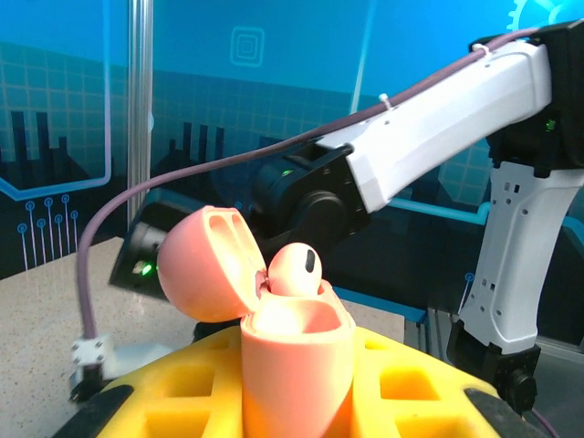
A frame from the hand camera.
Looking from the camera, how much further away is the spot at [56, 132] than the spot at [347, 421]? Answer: About 24.2 in further away.
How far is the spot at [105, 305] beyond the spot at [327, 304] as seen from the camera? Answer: I'd say 20.7 in.
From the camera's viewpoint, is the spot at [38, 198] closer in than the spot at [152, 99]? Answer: Yes
